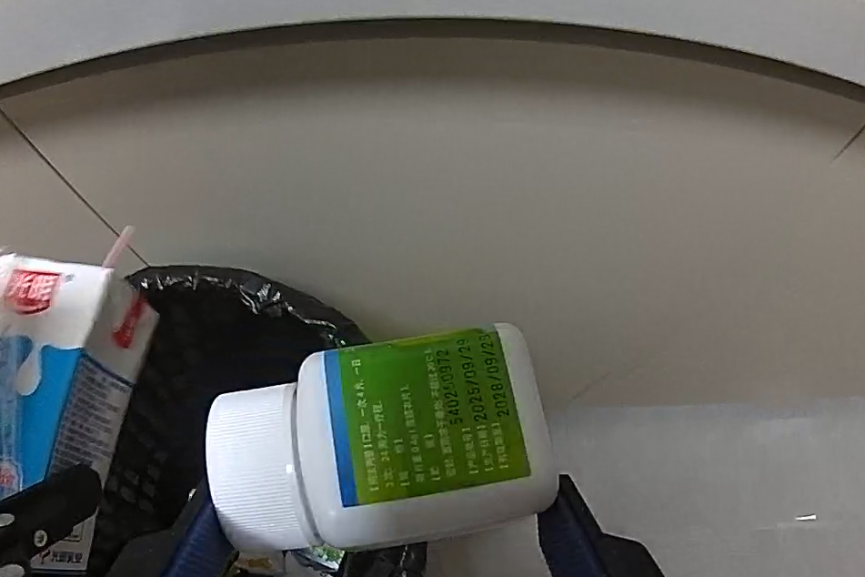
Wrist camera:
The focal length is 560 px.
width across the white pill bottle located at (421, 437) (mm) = 38
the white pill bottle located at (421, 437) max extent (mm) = 66
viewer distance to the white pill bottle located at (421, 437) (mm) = 101
